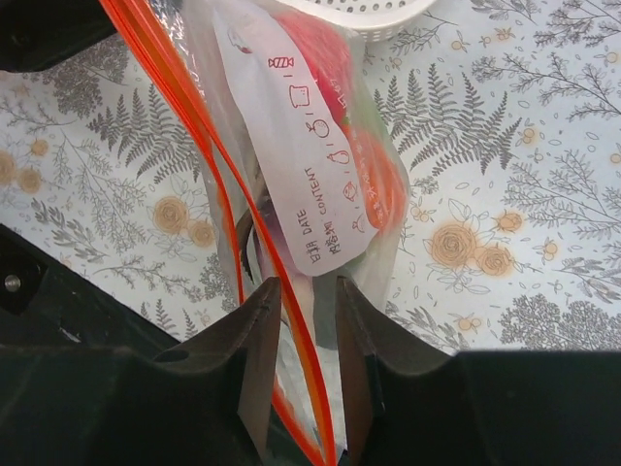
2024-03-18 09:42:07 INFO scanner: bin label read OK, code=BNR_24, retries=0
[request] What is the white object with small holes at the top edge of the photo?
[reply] Part of a white perforated bowl or basket
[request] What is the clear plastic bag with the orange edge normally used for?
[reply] It is normally used for holding and storing items.
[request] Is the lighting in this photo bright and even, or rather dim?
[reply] Rather dim
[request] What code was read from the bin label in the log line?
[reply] BNR_24
[request] What is the distance between the camera and the white label @ (292, 146)?
[reply] 0.15 meters
[request] So how far away from us is point (112, 76) in this picture?
[reply] 0.41 meters
